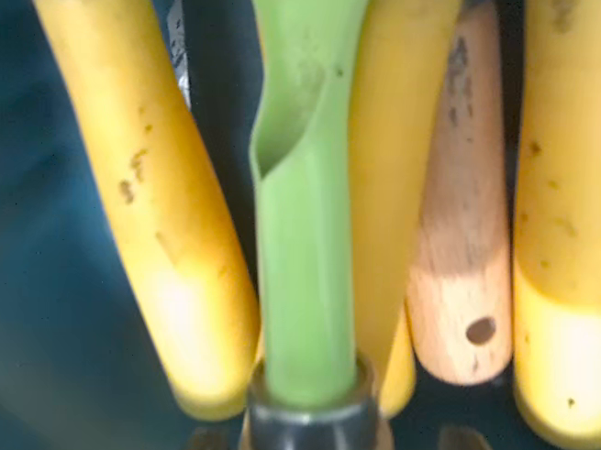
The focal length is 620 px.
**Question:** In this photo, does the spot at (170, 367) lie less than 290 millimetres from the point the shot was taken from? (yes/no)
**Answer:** yes

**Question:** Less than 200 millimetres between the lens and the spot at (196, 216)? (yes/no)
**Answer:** yes

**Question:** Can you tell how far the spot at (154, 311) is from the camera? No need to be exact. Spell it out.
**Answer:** one hundred twenty millimetres

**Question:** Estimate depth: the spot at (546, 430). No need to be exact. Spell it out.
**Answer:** one hundred twenty-six millimetres

